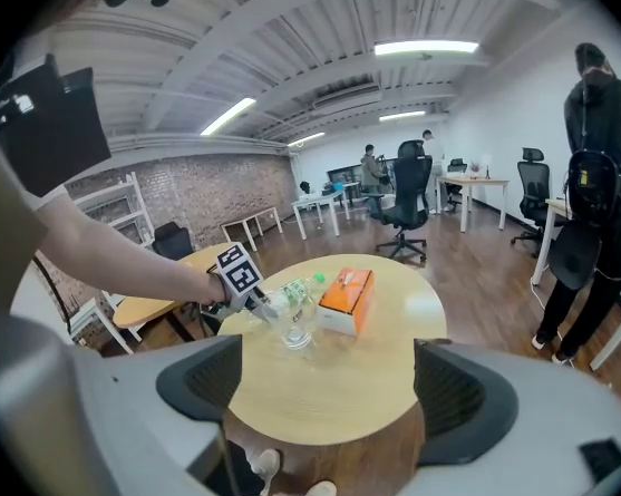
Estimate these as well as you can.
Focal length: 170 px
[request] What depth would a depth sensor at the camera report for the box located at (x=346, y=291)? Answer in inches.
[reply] around 13.0 inches
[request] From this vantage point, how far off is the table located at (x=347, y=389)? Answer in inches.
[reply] around 8.4 inches
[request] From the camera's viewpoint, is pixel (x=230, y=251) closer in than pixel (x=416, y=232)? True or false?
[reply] true
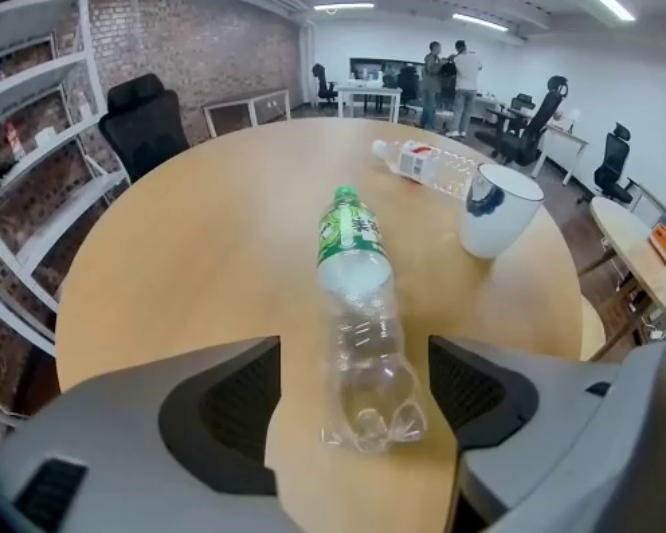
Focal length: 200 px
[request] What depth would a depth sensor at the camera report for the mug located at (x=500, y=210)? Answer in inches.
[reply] around 5.9 inches
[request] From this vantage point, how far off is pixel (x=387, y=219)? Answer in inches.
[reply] around 10.3 inches
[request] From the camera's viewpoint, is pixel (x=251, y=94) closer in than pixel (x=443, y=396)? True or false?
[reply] false
